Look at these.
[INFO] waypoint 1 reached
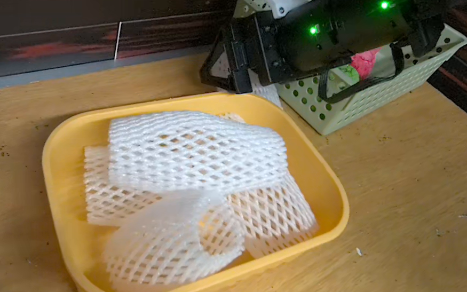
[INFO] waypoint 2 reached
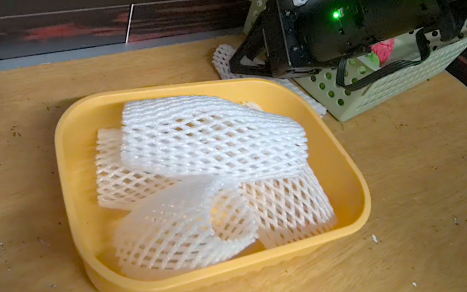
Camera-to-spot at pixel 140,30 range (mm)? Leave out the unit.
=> 461
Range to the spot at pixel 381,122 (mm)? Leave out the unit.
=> 515
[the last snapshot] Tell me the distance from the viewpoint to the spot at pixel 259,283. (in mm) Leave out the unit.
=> 314
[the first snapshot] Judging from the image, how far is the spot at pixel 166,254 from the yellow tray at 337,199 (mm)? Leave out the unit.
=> 164
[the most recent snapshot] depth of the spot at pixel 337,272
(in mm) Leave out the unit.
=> 349
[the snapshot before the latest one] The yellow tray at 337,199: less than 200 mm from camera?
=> Nope
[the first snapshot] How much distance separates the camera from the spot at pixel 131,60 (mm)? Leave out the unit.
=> 476
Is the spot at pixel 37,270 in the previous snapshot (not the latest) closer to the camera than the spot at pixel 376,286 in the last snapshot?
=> Yep
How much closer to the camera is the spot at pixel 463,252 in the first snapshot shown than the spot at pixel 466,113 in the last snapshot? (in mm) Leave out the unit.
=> 148
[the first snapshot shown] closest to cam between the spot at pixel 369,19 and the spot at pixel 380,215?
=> spot at pixel 369,19
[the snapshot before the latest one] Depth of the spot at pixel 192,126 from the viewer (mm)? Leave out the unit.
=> 271
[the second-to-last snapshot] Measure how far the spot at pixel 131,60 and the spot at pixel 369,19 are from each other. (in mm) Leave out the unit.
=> 302
